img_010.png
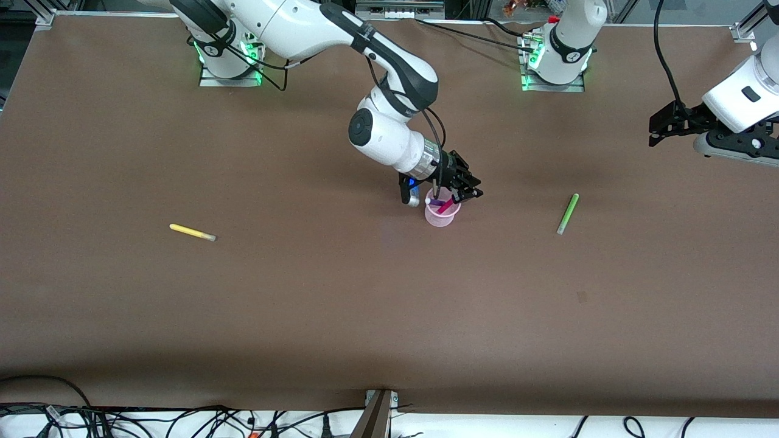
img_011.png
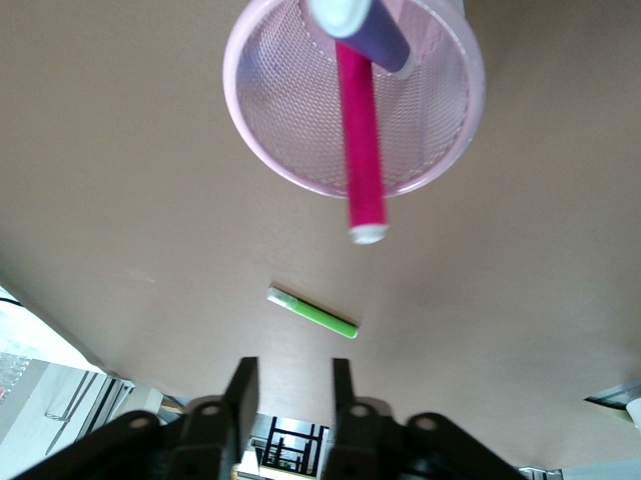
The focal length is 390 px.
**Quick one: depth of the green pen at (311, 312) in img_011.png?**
~47 centimeters

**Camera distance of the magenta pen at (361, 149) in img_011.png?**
~15 centimeters

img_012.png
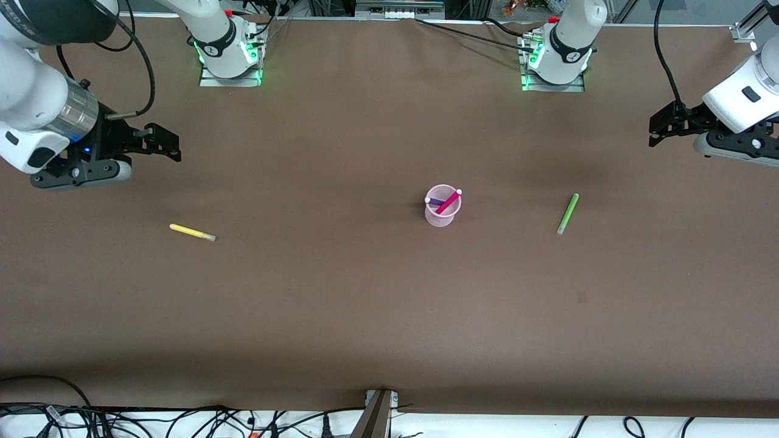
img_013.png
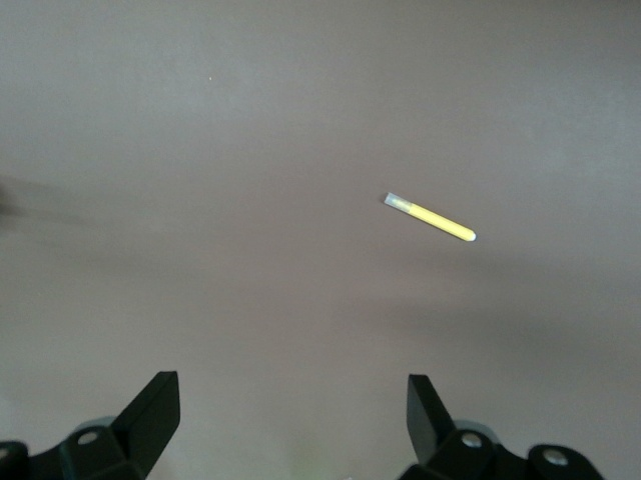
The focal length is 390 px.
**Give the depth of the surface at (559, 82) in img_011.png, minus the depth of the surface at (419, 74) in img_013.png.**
-28 centimeters

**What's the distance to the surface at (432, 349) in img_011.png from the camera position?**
~51 centimeters

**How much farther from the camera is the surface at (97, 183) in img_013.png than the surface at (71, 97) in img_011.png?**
28 centimeters

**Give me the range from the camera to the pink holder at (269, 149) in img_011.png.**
~16 centimeters

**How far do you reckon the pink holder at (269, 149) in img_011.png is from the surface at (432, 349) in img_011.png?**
~43 centimeters

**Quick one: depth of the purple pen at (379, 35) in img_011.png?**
~11 centimeters

